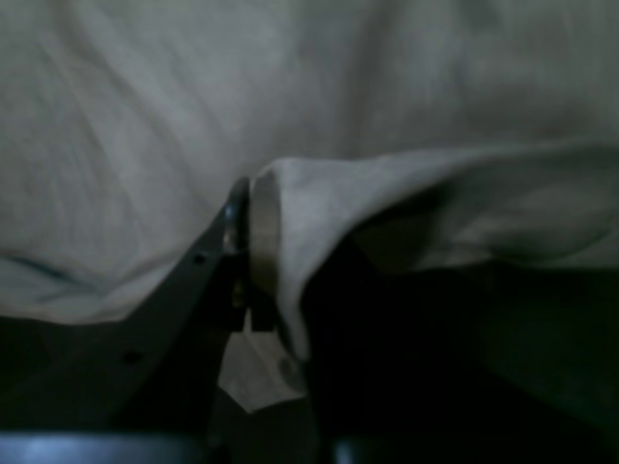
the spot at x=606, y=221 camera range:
11.8 cm
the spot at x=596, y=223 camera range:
11.9 cm
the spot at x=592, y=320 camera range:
12.6 cm
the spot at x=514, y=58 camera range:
12.0 cm
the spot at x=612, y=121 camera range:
11.3 cm
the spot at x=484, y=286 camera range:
13.6 cm
